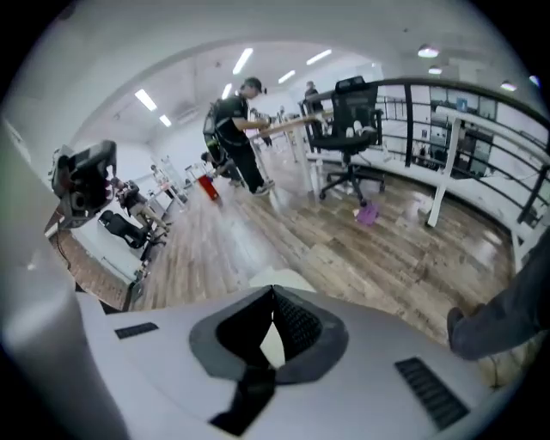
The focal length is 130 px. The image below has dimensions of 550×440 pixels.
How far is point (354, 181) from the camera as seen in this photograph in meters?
1.07

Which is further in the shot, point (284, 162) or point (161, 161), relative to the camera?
point (161, 161)

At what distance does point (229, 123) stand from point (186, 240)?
168.4 centimetres

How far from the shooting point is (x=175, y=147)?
4650mm

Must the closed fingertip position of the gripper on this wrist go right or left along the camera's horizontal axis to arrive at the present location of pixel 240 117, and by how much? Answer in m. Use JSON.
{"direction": "left", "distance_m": 0.355}

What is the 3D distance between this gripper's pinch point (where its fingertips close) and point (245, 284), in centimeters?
89.9

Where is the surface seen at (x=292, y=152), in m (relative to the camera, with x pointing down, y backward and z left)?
(-1.373, -2.328, -0.374)

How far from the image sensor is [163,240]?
83.36 inches

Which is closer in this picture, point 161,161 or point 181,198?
point 181,198

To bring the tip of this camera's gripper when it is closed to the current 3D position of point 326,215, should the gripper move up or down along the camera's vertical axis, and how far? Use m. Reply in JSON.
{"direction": "up", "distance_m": 0.122}

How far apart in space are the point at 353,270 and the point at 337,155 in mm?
1814

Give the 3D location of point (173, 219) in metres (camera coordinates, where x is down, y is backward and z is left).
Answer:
(-0.093, -2.832, 2.547)

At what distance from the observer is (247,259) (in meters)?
1.06

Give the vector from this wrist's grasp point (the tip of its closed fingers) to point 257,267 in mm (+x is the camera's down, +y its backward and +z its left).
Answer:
(289, -857, 115)

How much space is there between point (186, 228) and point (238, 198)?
3.599 feet

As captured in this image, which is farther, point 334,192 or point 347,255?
point 334,192

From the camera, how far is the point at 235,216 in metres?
1.67

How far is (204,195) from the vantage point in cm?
312.9

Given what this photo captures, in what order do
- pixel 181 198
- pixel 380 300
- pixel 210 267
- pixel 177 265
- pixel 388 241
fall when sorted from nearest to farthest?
pixel 380 300 → pixel 388 241 → pixel 210 267 → pixel 177 265 → pixel 181 198

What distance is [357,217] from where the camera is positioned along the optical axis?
0.94 m

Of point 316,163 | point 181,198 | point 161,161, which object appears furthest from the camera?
point 161,161

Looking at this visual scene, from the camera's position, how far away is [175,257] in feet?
4.92

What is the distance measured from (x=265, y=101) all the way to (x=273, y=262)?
20.358 feet

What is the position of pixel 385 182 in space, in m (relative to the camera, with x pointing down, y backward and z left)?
(-0.431, -1.094, -1.188)

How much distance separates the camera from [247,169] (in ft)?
5.36

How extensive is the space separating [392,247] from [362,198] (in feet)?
1.57

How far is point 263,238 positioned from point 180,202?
3.28m
